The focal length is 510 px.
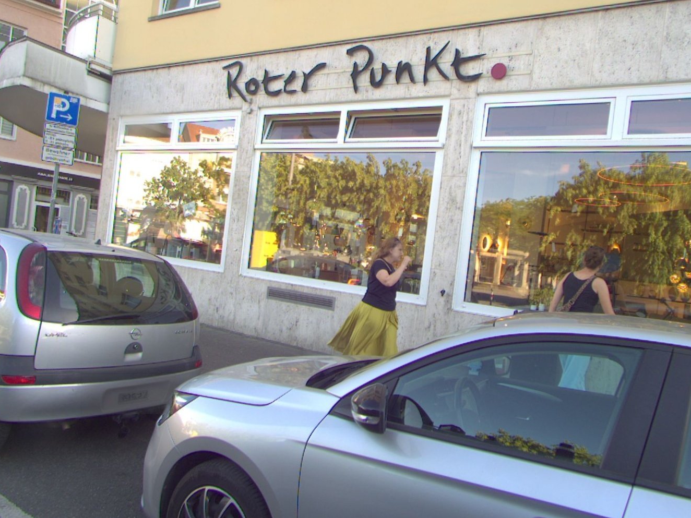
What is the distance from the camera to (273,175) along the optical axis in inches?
341

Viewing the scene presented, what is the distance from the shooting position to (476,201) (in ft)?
20.7

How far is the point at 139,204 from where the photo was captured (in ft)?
35.4

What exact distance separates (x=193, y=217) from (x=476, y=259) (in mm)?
5575

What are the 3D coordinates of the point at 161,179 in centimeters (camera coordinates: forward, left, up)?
(1122, 393, 163)

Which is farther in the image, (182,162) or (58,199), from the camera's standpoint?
(58,199)

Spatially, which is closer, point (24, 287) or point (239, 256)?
point (24, 287)

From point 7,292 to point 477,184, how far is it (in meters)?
4.96

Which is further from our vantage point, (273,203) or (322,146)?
(273,203)

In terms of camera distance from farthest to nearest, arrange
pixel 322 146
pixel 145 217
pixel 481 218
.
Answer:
pixel 145 217 > pixel 322 146 > pixel 481 218

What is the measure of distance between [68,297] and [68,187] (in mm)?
25208

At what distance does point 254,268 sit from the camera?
8454 millimetres

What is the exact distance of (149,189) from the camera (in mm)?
10958

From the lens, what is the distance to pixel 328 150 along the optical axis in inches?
298

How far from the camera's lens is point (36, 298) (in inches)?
131

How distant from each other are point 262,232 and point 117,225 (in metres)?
3.58

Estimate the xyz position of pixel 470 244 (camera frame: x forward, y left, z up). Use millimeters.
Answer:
(6343, -1554, 171)

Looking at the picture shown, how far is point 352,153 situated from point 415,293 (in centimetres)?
210

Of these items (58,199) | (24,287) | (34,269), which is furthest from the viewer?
(58,199)

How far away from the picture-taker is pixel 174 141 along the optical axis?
940 centimetres

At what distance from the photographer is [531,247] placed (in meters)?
11.1

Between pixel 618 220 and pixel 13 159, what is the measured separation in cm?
2536

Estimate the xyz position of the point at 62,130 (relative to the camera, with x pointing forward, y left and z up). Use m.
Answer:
(7.71, 4.13, 1.80)
